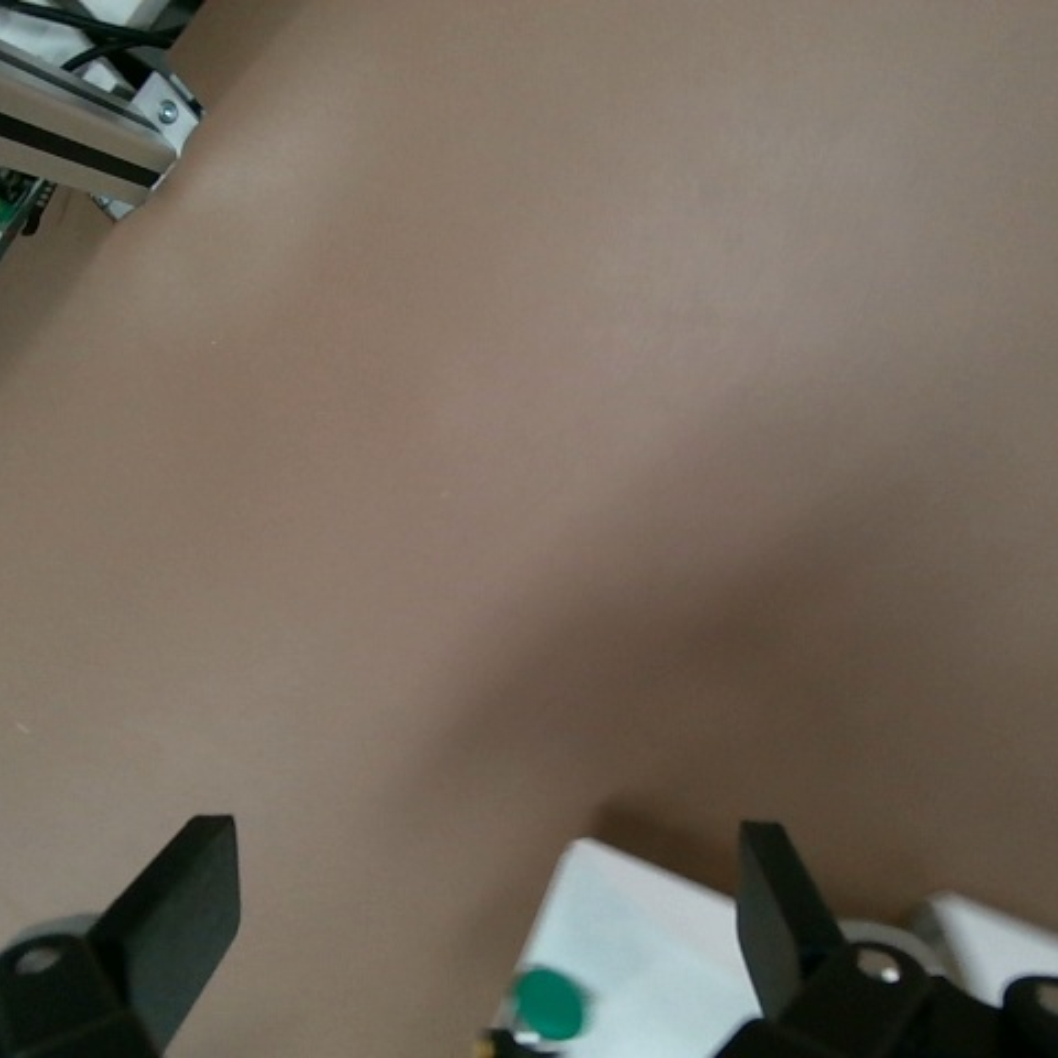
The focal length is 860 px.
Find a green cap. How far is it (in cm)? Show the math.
Pixel: (547, 1006)
Opposite edges: (514, 1003), (589, 1003)
Size in the image = 589 - 514 = 75 px
True size ≈ 3.6 cm
Depth = focal length × true size / size in the image = 860 × 3.6 / 75 = 41.3 cm
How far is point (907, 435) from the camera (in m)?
0.411
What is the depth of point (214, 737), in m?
0.513
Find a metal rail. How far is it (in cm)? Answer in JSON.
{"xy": [20, 111], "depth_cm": 36.2}
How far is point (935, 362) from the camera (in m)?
0.404
